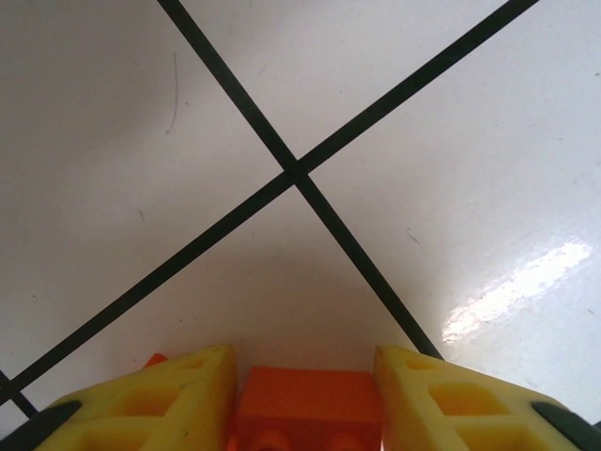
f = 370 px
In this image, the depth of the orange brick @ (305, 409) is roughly 8.5 cm.
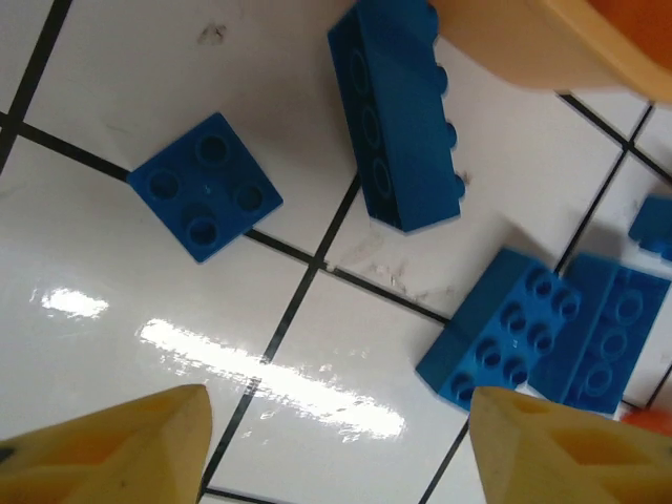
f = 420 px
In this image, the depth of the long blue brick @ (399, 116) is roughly 11.3 cm.
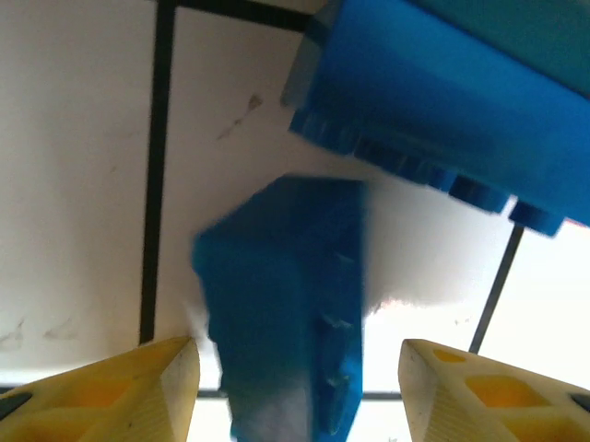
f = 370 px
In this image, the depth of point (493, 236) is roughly 10.3 cm.
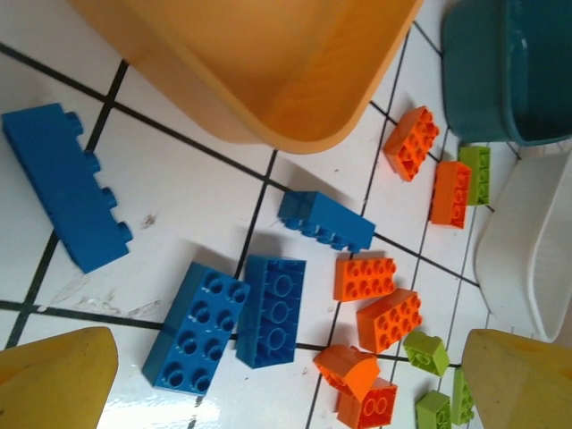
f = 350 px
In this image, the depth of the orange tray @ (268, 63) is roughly 22.2 cm.
